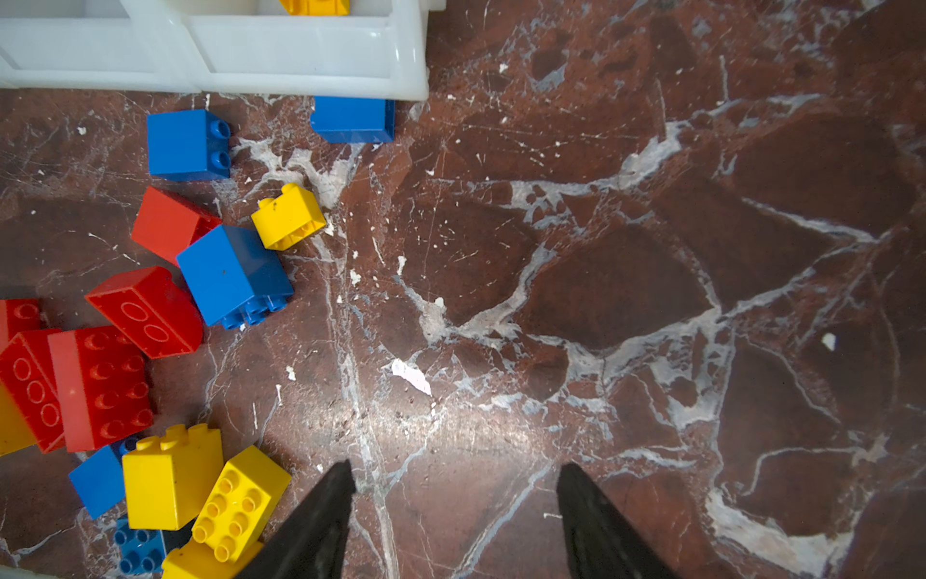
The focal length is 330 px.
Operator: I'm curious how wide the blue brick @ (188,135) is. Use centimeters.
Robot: 4.3
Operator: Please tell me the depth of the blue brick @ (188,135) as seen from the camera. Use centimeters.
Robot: 18.3
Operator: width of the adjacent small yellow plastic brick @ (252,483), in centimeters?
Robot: 3.5
